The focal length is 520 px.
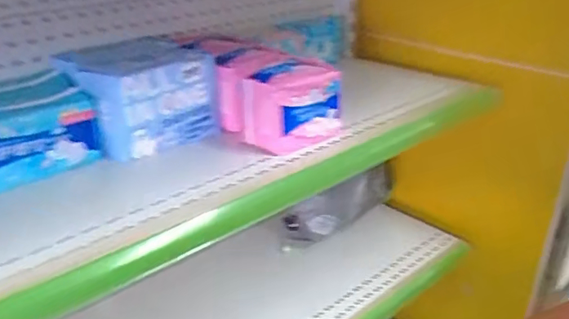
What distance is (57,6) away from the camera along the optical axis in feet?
2.256

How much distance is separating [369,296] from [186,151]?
1.366ft

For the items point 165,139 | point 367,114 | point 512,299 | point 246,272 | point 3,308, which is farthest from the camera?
point 512,299

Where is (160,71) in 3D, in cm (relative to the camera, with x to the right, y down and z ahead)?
(-14.9, -10.6, 62.8)

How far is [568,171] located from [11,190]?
0.822 meters

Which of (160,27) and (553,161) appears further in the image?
(553,161)

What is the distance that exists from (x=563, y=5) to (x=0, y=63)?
2.444 ft

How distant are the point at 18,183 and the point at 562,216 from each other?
2.739 feet

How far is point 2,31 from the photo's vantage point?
0.657 meters

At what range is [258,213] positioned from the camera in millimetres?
571

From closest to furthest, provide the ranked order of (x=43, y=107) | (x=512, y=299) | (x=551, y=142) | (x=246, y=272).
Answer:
(x=43, y=107), (x=246, y=272), (x=551, y=142), (x=512, y=299)

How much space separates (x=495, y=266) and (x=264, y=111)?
0.913 meters

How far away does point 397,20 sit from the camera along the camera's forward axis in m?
0.912

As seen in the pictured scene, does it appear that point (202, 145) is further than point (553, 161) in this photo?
No

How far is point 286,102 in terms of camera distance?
0.627 m

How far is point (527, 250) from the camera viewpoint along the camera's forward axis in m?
1.264

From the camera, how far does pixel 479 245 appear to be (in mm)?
1258

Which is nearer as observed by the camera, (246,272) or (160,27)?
(160,27)

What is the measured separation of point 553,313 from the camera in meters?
0.436

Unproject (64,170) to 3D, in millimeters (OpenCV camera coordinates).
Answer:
(-264, 14, 621)

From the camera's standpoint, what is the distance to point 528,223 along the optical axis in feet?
4.166

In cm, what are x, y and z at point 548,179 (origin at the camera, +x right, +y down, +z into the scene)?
(63.5, 4.7, 122.8)

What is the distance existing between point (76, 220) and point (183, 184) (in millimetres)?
134
